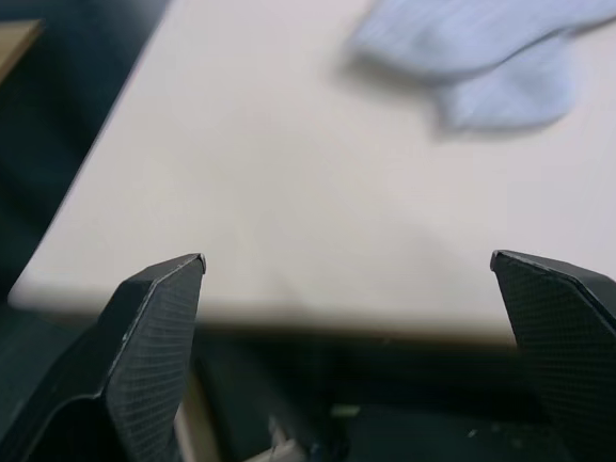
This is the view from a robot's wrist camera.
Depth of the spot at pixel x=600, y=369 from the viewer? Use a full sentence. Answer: From the lens, the spot at pixel x=600, y=369 is about 67 millimeters away.
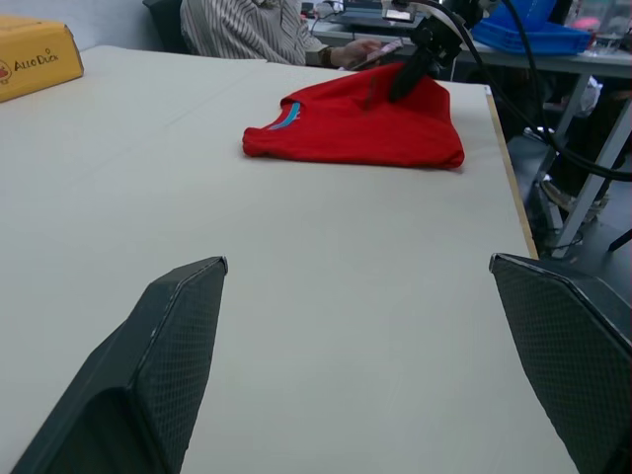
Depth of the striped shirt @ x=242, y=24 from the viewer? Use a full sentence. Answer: From the lens, the striped shirt @ x=242, y=24 is about 916 millimeters away.
